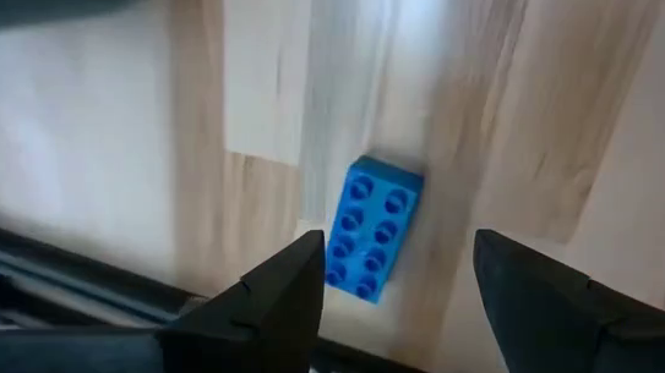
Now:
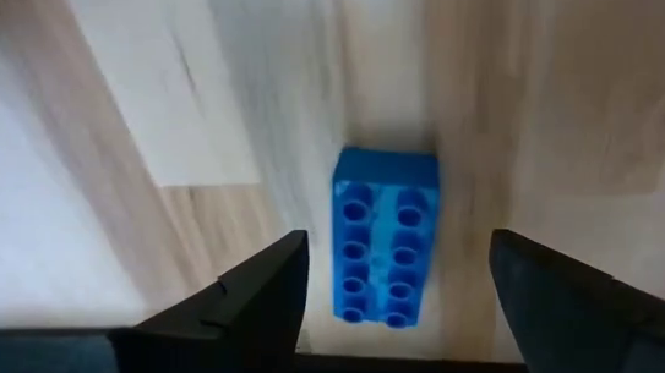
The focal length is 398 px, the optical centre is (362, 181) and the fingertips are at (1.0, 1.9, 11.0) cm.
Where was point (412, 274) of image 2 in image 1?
[383, 253]
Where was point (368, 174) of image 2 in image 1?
[374, 172]
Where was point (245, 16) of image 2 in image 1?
[330, 50]
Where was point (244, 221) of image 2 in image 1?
[276, 194]
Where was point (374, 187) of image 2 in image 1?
[376, 181]
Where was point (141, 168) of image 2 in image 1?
[220, 133]
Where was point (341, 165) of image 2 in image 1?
[357, 163]
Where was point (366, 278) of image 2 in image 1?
[351, 249]
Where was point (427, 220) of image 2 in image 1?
[404, 211]
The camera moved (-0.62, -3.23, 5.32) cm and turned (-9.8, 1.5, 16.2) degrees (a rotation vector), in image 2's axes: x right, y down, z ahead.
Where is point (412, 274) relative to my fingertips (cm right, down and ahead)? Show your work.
Same point in image 1: (383, 253)
Lens distortion: small
Corrected for the turn = (383, 253) rotated by (9.8, -1.5, -16.2) degrees = (382, 178)
Parallax in y = 178 − 274 = -96 px
Pixels from centre = 178 − 181 = -3 px
Depth = (focal length × move down − pixels from centre × move ahead) ÷ parallax = (398 × (-3.23) − (-3) × 5.32) ÷ (-96) = (-1285.54 − (-15.96)) ÷ (-96) = -1269.58 ÷ (-96) = 13.2 cm
Right of the camera = (x − centre x) × depth ÷ focal length = (412 − 362) × 13.2 ÷ 398 = 1.7 cm
Down from the camera = (y − centre y) × depth ÷ focal length = (274 − 181) × 13.2 ÷ 398 = 3.1 cm
Offset = (right, down, depth) − fingertips = (1.7, 3.1, 13.2) − (1.0, 1.9, 11.0) = (0.7, 1.2, 2.2) cm
Would the fingertips close on that exact spot? no
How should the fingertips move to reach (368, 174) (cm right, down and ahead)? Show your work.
Same point in image 1: (374, 172)
Lens distortion: small
Corrected for the turn = (374, 172) rotated by (9.8, -1.5, -16.2) degrees = (351, 102)
Parallax in y = 102 − 174 = -72 px
Pixels from centre = 102 − 181 = -79 px
Depth = (focal length × move down − pixels from centre × move ahead) ÷ parallax = (398 × (-3.23) − (-79) × 5.32) ÷ (-72) = (-1285.54 − (-420.28)) ÷ (-72) = -865.26 ÷ (-72) = 12.0 cm
Right of the camera = (x − centre x) × depth ÷ focal length = (368 − 362) × 12.0 ÷ 398 = 0.2 cm
Down from the camera = (y − centre y) × depth ÷ focal length = (174 − 181) × 12.0 ÷ 398 = -0.2 cm
Offset = (right, down, depth) − fingertips = (0.2, -0.2, 12.0) − (1.0, 1.9, 11.0) = (-0.8, -2.1, 1.0) cm
Would the fingertips close on that exact spot? no
